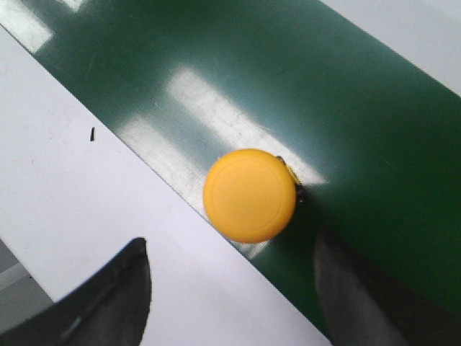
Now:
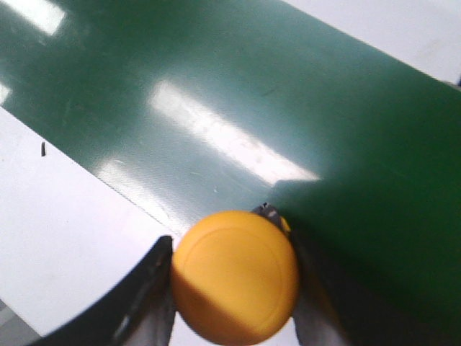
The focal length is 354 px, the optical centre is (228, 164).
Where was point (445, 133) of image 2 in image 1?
out of view
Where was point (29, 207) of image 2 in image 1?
[72, 188]
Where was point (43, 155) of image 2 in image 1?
[91, 140]
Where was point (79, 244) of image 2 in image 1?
[117, 232]
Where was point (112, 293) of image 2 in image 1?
on the gripper
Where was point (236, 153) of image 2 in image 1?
[301, 173]
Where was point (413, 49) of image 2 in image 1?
out of view
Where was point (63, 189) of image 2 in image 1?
[107, 176]
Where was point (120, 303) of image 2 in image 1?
on the gripper
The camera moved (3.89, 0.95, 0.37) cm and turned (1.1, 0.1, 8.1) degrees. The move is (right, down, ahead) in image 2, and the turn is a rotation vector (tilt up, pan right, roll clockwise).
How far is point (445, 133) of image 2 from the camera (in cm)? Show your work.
Match in image 1: out of view, so can't triangulate
Depth by eye ≈ 18.3 cm
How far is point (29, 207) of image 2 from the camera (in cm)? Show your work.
Match in image 1: (72, 188)
Lens distortion: small
Without the rotation = (72, 188) rotated by (-1.1, -0.1, -8.1) degrees = (76, 217)
Shift in x = 76 − 29 = 47 px
Pixels from centre = 76 − 228 = -152 px
Depth = (focal length × move right − pixels from centre × move ahead) ÷ shift = (354 × 3.89 − (-152) × 0.37) ÷ 47 = (1377.06 − (-56.24)) ÷ 47 = 1433.3 ÷ 47 = 30.5 cm
